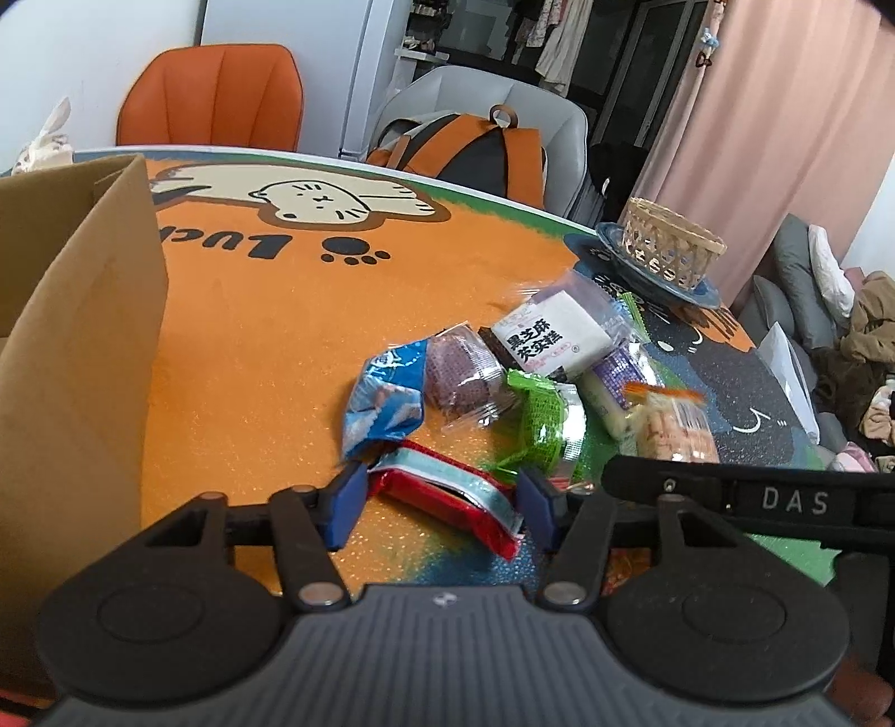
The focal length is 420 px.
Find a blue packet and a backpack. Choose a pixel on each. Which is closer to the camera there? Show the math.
Blue packet: at (384, 410), depth ≈ 16.4 cm
Backpack: at (474, 152), depth ≈ 70.6 cm
Depths: 16.4 < 70.6
Closer to the camera: blue packet
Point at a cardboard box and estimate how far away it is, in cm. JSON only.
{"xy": [113, 273], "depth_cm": 10.8}
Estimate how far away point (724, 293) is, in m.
1.641
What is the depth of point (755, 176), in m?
1.235
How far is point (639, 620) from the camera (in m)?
0.050
